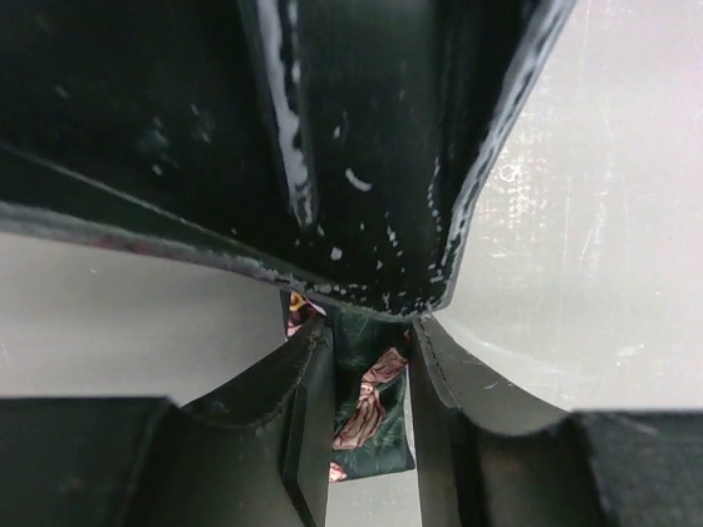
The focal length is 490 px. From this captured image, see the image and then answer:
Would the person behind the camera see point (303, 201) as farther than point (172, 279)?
No

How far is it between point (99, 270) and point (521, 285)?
0.136m

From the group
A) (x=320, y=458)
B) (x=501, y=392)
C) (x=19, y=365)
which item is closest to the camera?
(x=501, y=392)

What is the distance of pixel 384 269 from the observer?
7.5 cm

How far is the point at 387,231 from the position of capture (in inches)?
2.75

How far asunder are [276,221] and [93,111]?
24mm

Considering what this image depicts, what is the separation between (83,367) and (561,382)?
6.32 inches

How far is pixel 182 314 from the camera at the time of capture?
160 millimetres

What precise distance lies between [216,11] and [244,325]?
0.127 metres

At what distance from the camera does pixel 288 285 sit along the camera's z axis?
0.234ft

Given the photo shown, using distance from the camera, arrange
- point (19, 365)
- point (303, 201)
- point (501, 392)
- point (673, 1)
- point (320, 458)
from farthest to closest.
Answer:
point (19, 365)
point (673, 1)
point (320, 458)
point (501, 392)
point (303, 201)

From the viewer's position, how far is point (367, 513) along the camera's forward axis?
17.6cm

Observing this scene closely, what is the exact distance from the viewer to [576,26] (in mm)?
144

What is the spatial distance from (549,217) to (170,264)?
12.2 centimetres

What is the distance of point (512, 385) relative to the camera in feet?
0.281

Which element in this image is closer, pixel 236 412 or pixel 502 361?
pixel 236 412

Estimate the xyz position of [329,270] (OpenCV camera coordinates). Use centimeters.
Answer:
(-0.3, 0.1, 7.2)

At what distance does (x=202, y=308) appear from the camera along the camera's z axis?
160 millimetres

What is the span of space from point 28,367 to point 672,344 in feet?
0.710

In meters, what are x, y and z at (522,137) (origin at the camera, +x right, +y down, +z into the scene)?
(0.054, -0.039, 0.150)

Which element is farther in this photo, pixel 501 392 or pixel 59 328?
pixel 59 328

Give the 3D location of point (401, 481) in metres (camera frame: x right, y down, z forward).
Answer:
(0.018, 0.077, 0.173)

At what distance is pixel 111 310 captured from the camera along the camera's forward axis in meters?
0.160
